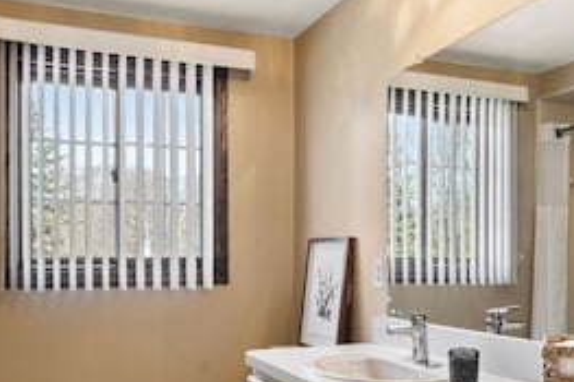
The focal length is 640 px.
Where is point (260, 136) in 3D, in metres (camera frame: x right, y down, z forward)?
(-0.14, -0.27, 3.41)

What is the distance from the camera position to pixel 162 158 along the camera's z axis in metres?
3.18

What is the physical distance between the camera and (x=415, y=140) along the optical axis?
2.46 meters

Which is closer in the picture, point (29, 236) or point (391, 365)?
point (391, 365)

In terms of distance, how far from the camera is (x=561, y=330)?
1.78 meters

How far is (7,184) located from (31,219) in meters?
0.19

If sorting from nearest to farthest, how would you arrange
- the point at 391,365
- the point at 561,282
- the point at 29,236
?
the point at 561,282
the point at 391,365
the point at 29,236

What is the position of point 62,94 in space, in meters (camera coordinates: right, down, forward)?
(-1.04, -0.43, 3.05)

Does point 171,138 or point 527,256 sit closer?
point 527,256

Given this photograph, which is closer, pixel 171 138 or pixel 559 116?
pixel 559 116

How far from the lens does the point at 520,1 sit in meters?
1.94

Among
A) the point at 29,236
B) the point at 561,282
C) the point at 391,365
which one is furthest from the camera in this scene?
the point at 29,236

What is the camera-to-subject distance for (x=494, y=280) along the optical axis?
2.08 meters

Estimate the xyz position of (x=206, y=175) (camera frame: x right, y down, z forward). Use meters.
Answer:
(-0.41, -0.07, 3.27)

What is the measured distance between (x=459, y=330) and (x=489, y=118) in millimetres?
722

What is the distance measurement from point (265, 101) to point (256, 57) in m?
0.23

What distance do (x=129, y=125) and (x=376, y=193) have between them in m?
1.26

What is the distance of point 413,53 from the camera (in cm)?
245

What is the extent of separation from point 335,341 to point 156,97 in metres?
1.45

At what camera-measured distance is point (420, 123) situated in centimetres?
245

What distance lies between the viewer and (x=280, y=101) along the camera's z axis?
348cm

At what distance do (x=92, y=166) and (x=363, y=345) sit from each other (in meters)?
1.51

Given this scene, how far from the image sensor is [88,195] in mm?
3035
